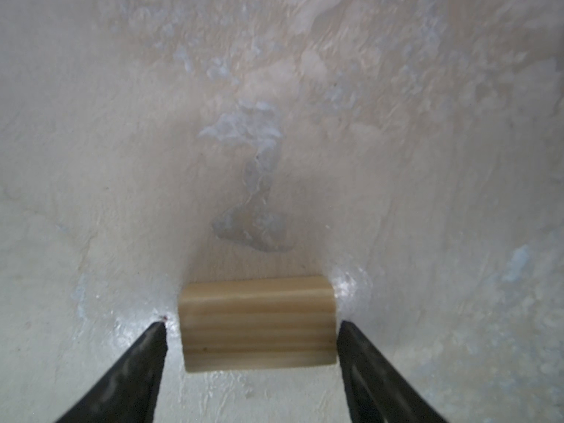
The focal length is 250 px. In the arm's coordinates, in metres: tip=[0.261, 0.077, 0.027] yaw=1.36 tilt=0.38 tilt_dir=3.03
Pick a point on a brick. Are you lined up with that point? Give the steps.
Brick: at (256, 322)
Where the gripper would land: (249, 341)
Error right in the picture ≈ 0.003 m
Error up in the picture ≈ 0.007 m
Picture right, in the arm's axes = (cos(yaw), sin(yaw)) = (cos(1.36), sin(1.36)) = (0.209, 0.978)
Picture up, in the arm's axes = (-sin(yaw), cos(yaw)) = (-0.978, 0.209)
Move = error right × picture right + error up × picture up = 0.003 × (0.209, 0.978) + 0.007 × (-0.978, 0.209) = (-0.006, 0.004) m
Target = tip + move = (0.261, 0.077) + (-0.006, 0.004) = (0.255, 0.081) m
Distance to move = √((-0.006)² + 0.004²) = 0.007 m
Lined up (within 0.02 m)? 0.007 < 0.02, so yes
